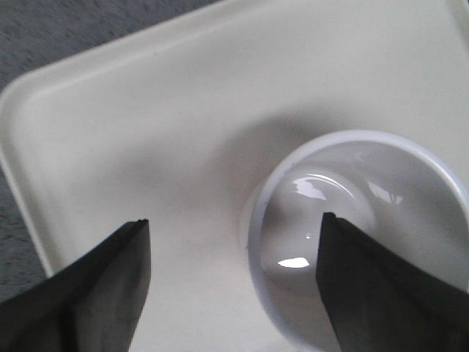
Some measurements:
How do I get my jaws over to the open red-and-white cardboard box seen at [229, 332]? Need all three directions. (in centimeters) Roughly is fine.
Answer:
no open red-and-white cardboard box in this image
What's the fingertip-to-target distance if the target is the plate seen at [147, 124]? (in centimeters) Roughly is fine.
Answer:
approx. 13 cm
